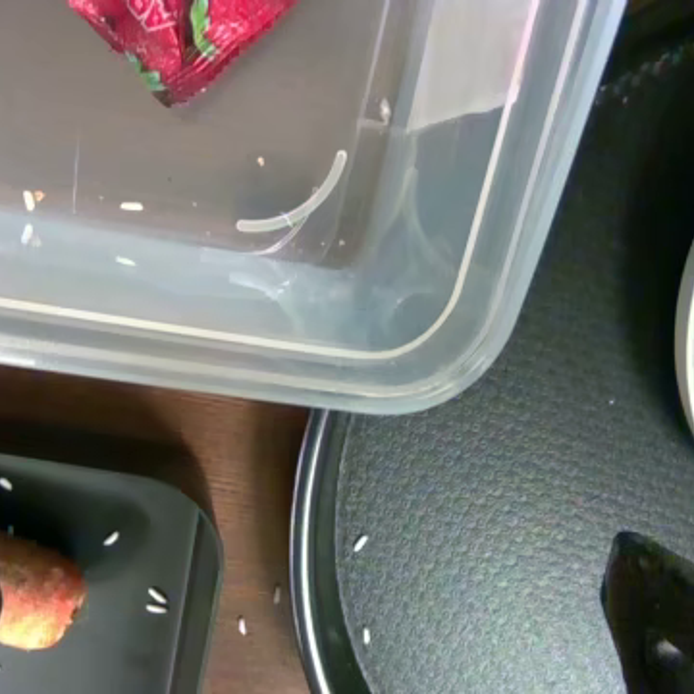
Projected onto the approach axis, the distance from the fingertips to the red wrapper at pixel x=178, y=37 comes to 11.4 cm.
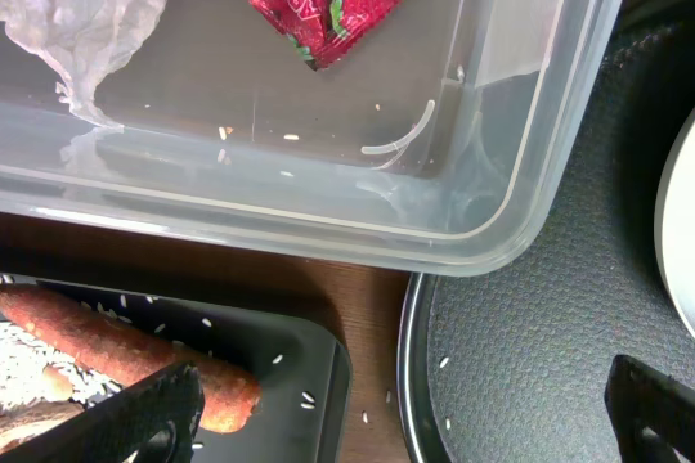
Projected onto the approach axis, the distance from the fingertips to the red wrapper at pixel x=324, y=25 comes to 11.4 cm.
